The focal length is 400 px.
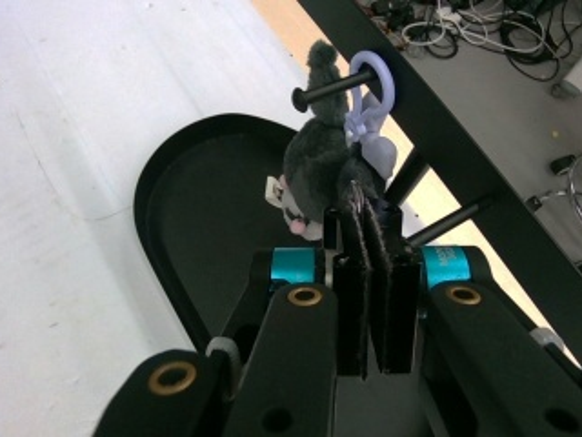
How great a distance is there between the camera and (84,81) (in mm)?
363

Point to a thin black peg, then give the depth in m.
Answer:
[333,88], 0.148 m

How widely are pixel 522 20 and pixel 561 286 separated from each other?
1633 millimetres

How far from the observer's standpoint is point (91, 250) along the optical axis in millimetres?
305

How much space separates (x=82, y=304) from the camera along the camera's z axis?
290 mm

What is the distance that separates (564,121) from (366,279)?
4.941 ft

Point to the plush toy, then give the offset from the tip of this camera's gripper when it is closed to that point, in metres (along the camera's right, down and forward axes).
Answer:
[321, 177], offset (-0.001, -0.027, 0.091)

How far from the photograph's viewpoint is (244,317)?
0.077 m

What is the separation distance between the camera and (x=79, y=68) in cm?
36.7

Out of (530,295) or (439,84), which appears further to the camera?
(439,84)

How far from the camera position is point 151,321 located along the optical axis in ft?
0.947

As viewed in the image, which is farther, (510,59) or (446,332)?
(510,59)

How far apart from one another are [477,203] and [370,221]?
2.39 inches

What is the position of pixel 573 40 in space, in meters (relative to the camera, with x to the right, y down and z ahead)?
(1.055, -0.663, 1.393)

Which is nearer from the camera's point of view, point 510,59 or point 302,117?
point 302,117

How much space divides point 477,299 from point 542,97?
1521 millimetres

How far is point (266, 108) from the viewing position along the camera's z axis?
0.366m

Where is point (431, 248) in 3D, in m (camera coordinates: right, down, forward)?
(0.032, 0.007, 0.087)

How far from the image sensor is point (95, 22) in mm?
389
